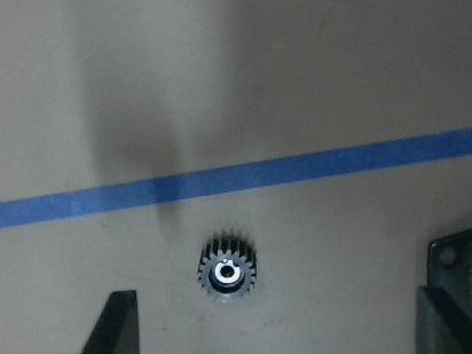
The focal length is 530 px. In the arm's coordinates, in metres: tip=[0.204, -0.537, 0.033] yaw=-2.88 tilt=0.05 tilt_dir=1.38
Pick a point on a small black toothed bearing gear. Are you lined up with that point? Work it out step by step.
Small black toothed bearing gear: pixel (226, 269)
Where the gripper would land: (269, 252)
Gap right in the picture ~ -0.017 m
Gap up in the picture ~ -0.005 m
Picture right, in the arm's axes = (cos(yaw), sin(yaw)) = (cos(-2.88), sin(-2.88)) = (-0.966, -0.259)
Picture up, in the arm's axes = (-sin(yaw), cos(yaw)) = (0.259, -0.966)
Move = gap right * picture right + gap up * picture up = -0.017 * (-0.966, -0.259) + (-0.005) * (0.259, -0.966) = (0.015, 0.009) m
New position = tip + move = (0.204, -0.537) + (0.015, 0.009) = (0.219, -0.528) m
Distance to move = sqrt(0.015**2 + 0.009**2) = 0.017 m
Lined up (within 0.02 m)? 0.017 < 0.02, so yes
